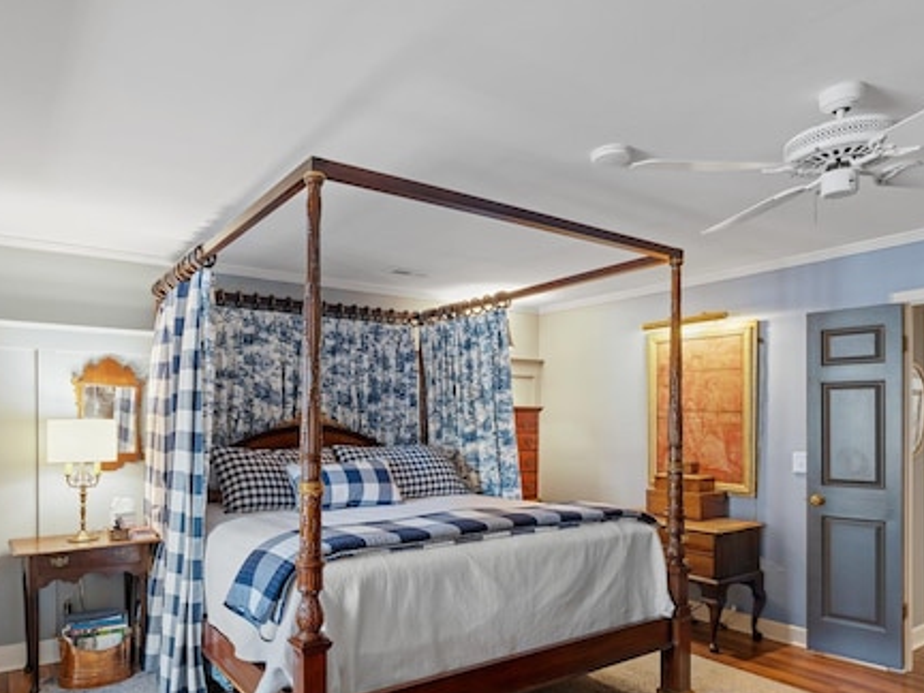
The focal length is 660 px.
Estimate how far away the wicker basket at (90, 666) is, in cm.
345.3
